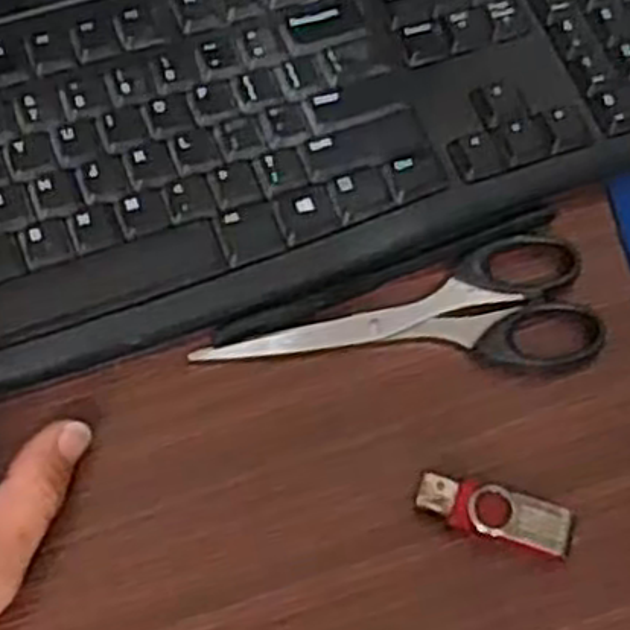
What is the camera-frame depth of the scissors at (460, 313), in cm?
40.9
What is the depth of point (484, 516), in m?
0.369
